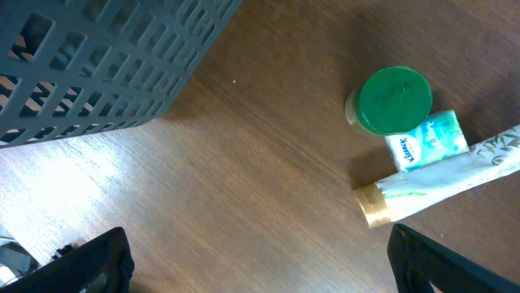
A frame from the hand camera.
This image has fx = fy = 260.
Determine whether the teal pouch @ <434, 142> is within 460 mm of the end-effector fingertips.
yep
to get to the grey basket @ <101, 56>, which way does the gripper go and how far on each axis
The fingertips need to go 112 mm to the left, 48 mm up and 122 mm forward.
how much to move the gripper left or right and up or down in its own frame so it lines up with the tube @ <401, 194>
The sideways and vertical offset from the gripper's axis to the tube @ <401, 194> is 157 mm to the right and 104 mm down.
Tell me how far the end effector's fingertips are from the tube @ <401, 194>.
Around 253 mm to the tube @ <401, 194>.
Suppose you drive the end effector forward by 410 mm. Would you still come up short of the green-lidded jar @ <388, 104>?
nope
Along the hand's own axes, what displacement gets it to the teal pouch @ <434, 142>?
In the gripper's own frame, the offset from the fingertips to the teal pouch @ <434, 142> is 197 mm to the right, 53 mm down and 200 mm forward.
